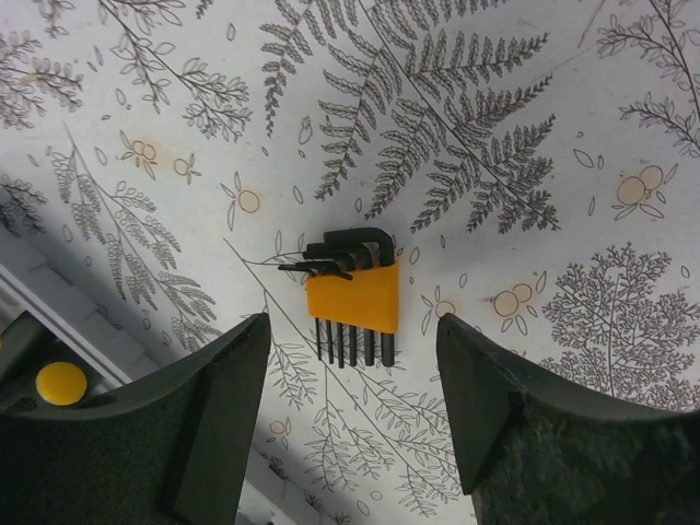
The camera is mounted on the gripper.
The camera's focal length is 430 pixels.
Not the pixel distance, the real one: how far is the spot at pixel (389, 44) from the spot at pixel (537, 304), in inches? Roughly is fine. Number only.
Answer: 4
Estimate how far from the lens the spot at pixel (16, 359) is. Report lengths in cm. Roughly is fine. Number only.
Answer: 16
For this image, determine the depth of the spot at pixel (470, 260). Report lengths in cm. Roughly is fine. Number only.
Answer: 16
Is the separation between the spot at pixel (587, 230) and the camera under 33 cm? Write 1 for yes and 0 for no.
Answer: 1
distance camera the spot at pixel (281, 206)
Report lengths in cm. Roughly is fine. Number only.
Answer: 16
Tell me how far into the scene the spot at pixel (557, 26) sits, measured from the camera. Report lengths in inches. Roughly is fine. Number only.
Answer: 5
